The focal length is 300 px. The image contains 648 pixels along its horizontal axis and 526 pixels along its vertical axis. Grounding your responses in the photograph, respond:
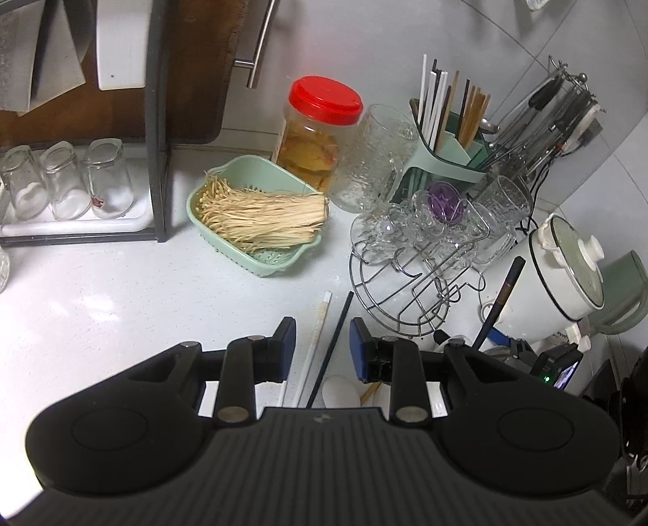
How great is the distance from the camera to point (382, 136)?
36.1cm

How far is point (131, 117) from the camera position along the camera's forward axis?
26.4cm

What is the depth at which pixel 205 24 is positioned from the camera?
229 mm

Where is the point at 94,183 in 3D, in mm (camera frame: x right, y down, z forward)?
(-264, -83, 273)

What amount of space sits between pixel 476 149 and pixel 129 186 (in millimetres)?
533

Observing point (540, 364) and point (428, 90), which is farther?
point (428, 90)

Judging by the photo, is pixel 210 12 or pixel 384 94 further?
pixel 384 94

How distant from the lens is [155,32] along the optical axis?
141mm

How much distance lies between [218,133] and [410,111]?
27.3 cm

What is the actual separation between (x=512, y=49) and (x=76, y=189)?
0.668 meters

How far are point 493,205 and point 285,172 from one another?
31.0cm

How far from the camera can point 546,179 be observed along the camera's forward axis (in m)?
0.686

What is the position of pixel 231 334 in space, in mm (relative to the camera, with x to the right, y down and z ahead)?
(-98, 83, 307)

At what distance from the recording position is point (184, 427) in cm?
5.3

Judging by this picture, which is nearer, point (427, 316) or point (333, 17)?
point (333, 17)

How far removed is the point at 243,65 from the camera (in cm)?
27.9

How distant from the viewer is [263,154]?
0.464 meters

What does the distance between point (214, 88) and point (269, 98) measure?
0.386 feet

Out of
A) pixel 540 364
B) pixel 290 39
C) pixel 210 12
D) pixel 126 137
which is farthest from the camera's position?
pixel 290 39

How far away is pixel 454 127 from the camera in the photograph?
43.6 centimetres

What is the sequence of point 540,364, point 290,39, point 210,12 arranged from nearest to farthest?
point 210,12 < point 540,364 < point 290,39

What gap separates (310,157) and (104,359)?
0.329 m

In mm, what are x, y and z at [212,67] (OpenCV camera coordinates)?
(-118, -200, 266)
